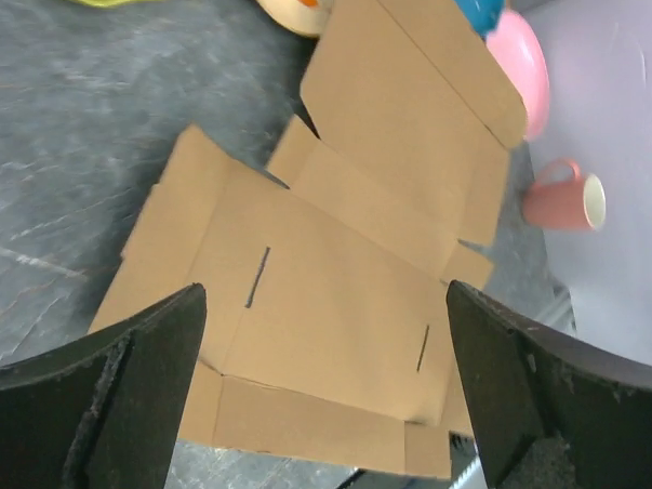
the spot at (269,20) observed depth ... 16.0 inches
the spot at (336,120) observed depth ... 16.7 inches
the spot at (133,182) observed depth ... 12.9 inches
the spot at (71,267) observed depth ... 11.8 inches
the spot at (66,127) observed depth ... 11.8 inches
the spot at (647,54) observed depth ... 23.9 inches
